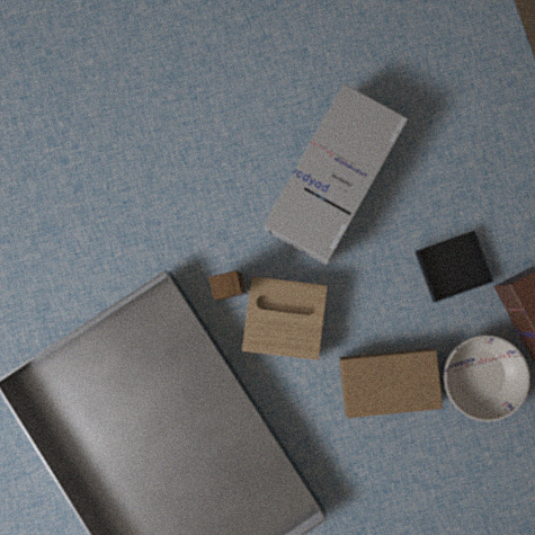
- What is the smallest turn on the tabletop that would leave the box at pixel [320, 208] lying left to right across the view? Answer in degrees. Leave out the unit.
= 60
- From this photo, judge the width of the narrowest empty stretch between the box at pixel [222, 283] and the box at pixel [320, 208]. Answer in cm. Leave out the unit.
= 5.1
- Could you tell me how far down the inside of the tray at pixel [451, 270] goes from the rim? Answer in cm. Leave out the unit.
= 0.9
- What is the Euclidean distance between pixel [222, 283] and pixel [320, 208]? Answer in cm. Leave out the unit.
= 12.1
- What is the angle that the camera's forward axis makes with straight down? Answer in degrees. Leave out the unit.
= 5
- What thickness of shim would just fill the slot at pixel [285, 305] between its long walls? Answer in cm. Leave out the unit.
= 1.5
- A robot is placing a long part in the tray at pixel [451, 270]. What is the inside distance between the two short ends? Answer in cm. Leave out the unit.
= 6.1
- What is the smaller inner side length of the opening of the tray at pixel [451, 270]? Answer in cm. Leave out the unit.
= 5.3
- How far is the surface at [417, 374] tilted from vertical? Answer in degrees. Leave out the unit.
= 90
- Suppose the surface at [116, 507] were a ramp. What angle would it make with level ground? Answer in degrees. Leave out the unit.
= 0
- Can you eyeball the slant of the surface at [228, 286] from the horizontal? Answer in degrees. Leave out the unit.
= 0
